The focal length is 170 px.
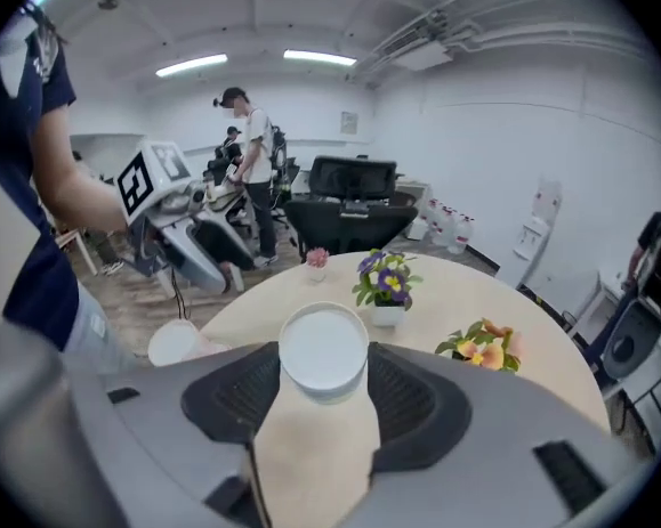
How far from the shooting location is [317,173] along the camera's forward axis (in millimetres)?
590

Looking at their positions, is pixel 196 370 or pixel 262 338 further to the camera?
pixel 262 338

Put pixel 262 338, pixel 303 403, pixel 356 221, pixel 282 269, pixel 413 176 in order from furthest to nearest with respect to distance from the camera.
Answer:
1. pixel 413 176
2. pixel 282 269
3. pixel 356 221
4. pixel 262 338
5. pixel 303 403

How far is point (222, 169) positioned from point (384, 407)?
3108 millimetres

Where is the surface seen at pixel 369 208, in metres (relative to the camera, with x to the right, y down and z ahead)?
(0.130, -0.185, 0.551)

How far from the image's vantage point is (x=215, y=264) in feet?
0.560

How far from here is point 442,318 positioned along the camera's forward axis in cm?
34.7

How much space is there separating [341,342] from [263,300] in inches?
13.21

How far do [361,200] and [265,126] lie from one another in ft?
4.014

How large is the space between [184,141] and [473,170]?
5.412m

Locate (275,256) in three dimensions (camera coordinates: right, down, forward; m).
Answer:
(-0.592, -0.085, 1.807)

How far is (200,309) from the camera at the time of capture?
1252 mm

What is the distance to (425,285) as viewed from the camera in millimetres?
444

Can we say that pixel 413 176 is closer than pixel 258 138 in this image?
No

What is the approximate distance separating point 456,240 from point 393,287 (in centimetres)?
247.4

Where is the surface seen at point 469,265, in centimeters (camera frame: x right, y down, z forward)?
(176.4, 2.3, 186.5)

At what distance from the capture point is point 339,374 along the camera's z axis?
9.7 centimetres

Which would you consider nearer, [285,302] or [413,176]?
[285,302]

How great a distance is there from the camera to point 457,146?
194.2 centimetres

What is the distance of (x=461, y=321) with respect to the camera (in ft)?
1.105

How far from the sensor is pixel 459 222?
2.029m

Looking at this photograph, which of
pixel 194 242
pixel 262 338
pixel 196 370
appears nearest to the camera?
pixel 196 370

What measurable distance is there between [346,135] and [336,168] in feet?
14.172
